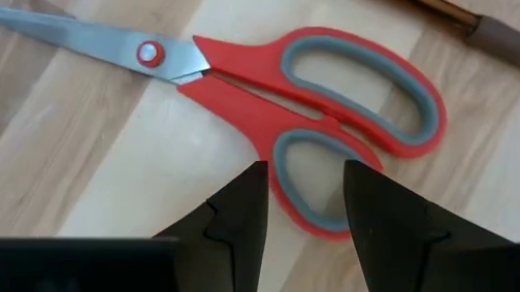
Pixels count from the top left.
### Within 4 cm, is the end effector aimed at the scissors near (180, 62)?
no

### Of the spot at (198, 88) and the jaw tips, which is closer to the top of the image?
the spot at (198, 88)

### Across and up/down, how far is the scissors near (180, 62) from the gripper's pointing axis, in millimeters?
left 50 mm, up 31 mm

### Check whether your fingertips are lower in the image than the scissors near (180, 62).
yes

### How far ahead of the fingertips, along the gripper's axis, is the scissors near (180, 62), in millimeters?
39 mm

